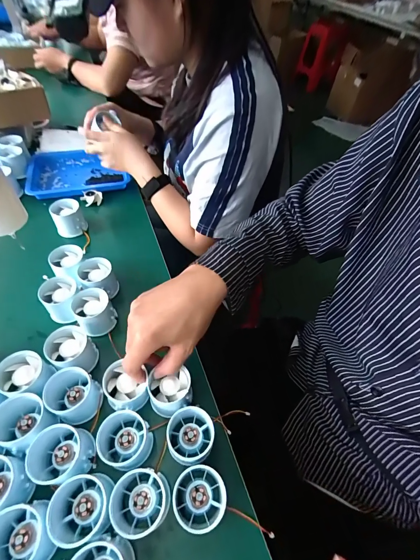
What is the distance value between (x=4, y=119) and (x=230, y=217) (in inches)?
28.24

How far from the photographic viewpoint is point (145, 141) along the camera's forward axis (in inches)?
27.52

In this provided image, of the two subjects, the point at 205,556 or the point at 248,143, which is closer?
the point at 205,556

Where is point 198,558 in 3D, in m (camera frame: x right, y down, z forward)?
(-0.011, 0.275, 0.267)

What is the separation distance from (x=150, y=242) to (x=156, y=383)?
33.0cm

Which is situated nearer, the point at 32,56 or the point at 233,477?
the point at 233,477

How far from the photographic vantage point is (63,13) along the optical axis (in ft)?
1.351

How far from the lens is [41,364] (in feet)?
1.117

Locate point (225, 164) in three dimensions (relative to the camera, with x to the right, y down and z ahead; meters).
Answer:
(0.026, -0.193, 0.451)

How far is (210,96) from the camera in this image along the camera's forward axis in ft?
1.463

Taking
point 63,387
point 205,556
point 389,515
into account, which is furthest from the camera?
point 389,515

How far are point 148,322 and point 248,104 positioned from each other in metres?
0.369

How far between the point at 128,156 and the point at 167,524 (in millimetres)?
557

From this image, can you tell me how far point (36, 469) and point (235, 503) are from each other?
21.8 cm

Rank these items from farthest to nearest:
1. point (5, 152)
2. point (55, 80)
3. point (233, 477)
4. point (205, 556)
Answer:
1. point (55, 80)
2. point (5, 152)
3. point (233, 477)
4. point (205, 556)

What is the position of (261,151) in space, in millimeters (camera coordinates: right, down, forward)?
(91, -227, 478)

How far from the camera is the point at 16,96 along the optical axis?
2.190 ft

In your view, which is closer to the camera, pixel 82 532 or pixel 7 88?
pixel 82 532

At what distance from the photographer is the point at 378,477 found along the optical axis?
0.394m

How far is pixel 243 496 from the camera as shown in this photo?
299mm

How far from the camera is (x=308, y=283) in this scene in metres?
0.918

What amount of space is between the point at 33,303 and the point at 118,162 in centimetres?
31.2

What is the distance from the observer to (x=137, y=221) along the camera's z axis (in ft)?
1.929
